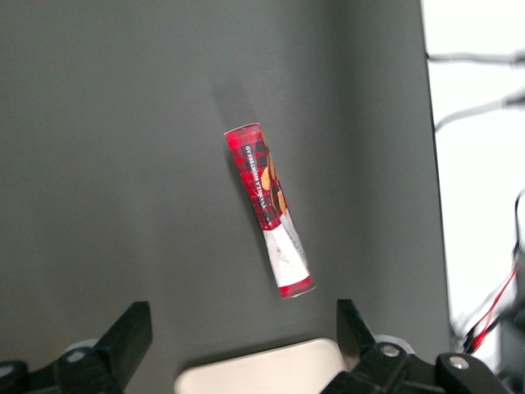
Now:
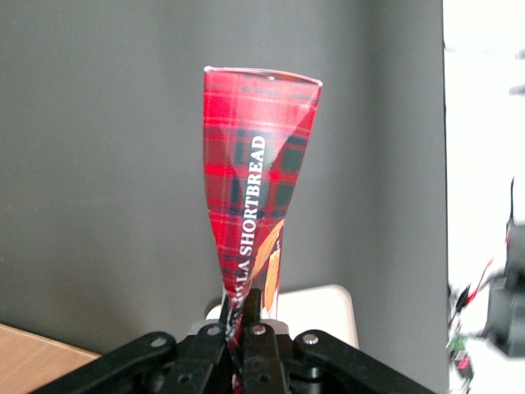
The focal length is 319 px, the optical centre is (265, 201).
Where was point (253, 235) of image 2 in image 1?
moved
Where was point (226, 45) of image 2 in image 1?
[173, 74]
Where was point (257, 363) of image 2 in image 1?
on the gripper
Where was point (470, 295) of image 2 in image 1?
[478, 335]
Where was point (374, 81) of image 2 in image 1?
[348, 103]
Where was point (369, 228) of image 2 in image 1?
[356, 270]
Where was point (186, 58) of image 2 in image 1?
[128, 93]
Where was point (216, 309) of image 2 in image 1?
[189, 375]
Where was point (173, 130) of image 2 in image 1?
[120, 177]
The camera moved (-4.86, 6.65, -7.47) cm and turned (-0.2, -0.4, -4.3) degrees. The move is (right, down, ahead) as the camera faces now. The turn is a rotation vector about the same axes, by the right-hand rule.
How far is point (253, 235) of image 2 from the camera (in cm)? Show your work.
Same point in image 1: it moved, so can't triangulate
Estimated depth ≈ 11.3 cm
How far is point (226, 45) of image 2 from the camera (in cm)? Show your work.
Same point in image 1: (173, 74)
Lens distortion: small
With the camera's turn undone = (173, 74) rotated by (0.2, 0.4, 4.3) degrees = (185, 66)
Parallax in x = 185 - 226 = -41 px
Pixels from centre = 185 - 265 = -80 px
Depth = (focal length · move right - pixels from centre · move ahead) / parallax = (319 · (-4.86) - (-80) · (-7.47)) / (-41) = (-1550.34 - 597.6) / (-41) = -2147.94 / (-41) = 52.4 cm
